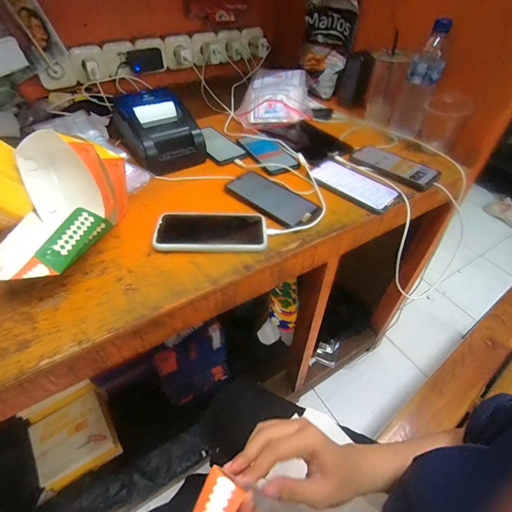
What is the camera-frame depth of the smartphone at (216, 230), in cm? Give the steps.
Edge pixels: (154, 232), (266, 232)
True size across the line of sight ≈ 17.3 cm
Size in pixels = 266 - 154 = 112 px
Focal length ≈ 310 px
Distance = focal length * true size / size in pixels = 310 * 17.3 / 112 = 47.9 cm
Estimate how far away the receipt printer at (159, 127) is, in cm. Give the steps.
Edge pixels: (142, 91), (169, 173)
True size across the line of sight ≈ 17.4 cm
Size in pixels = sqrt((169 - 142)^2 + (173 - 91)^2) = 86 px
Distance = focal length * true size / size in pixels = 310 * 17.4 / 86 = 62.7 cm
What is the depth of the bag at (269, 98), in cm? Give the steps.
Edge pixels: (235, 112), (311, 112)
True size across the line of sight ≈ 19.2 cm
Size in pixels = 311 - 235 = 76 px
Distance = focal length * true size / size in pixels = 310 * 19.2 / 76 = 78.3 cm
